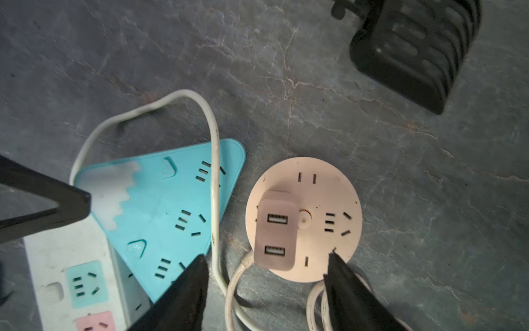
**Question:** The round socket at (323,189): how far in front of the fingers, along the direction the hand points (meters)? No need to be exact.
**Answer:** 0.07 meters more.

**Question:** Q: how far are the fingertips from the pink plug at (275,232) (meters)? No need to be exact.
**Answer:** 0.02 meters.

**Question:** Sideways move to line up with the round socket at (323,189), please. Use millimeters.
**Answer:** 50 millimeters to the right, roughly.

